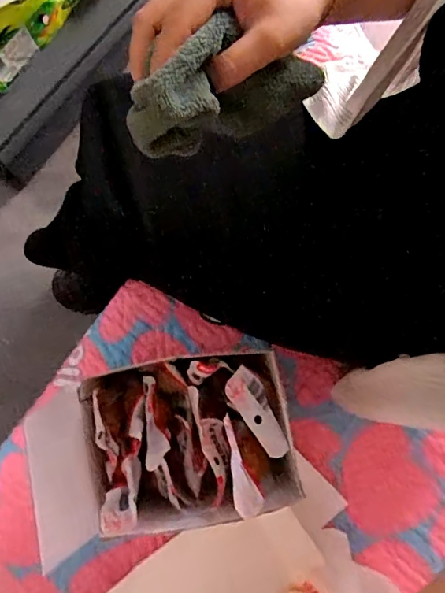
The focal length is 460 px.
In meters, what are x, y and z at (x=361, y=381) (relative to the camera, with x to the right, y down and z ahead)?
(0.148, 0.085, 0.518)

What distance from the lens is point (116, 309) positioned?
587 millimetres

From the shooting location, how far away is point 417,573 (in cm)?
54.6

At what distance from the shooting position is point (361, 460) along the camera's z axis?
568 mm

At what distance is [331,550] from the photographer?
549 mm

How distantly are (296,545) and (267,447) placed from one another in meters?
0.278

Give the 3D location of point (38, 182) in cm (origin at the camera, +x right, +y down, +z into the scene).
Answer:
(-41.5, -26.2, 100.3)

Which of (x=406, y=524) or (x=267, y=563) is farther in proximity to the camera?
(x=267, y=563)

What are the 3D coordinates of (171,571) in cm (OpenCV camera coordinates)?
(-6.2, 31.5, 60.4)

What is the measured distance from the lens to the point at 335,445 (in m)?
0.569

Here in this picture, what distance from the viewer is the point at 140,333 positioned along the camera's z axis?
57.9 cm

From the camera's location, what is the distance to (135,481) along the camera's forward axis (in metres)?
0.428

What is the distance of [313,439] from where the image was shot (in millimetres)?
572

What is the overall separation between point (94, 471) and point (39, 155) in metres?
0.776

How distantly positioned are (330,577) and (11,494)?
35.5 centimetres

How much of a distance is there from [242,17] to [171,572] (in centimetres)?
60.2

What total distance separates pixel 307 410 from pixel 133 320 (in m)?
0.235

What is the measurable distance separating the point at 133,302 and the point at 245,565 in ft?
1.119

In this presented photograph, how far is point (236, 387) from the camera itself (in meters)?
0.416
